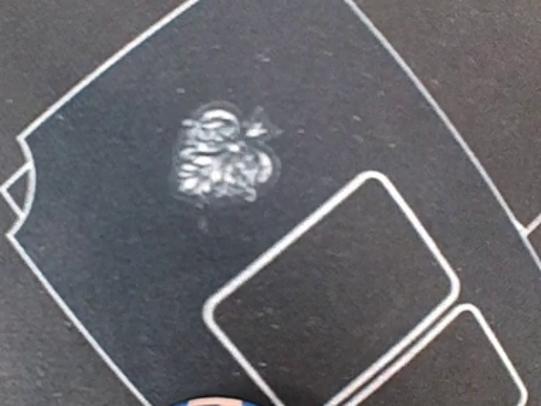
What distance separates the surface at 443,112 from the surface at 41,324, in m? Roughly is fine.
0.09 m.
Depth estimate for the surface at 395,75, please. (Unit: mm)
98 mm.
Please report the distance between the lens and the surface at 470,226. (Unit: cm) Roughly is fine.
10 cm.
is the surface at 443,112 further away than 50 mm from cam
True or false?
True.
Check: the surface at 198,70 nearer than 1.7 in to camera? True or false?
False.
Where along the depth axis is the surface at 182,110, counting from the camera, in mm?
92 mm.
